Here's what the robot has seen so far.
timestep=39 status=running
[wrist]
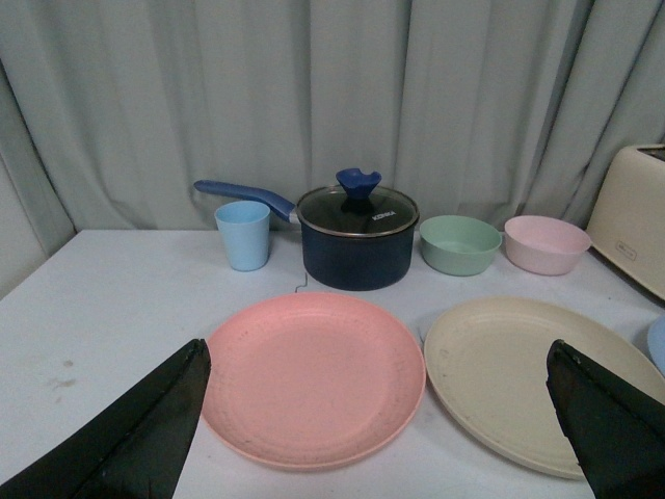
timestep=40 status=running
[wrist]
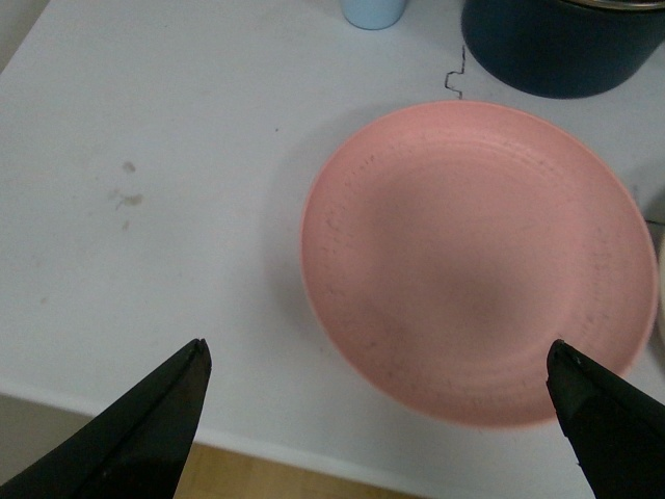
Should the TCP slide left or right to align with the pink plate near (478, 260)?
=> Right
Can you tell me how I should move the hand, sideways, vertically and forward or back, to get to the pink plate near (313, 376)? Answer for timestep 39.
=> 2.8 centimeters to the left, 25.3 centimeters down, 23.1 centimeters forward
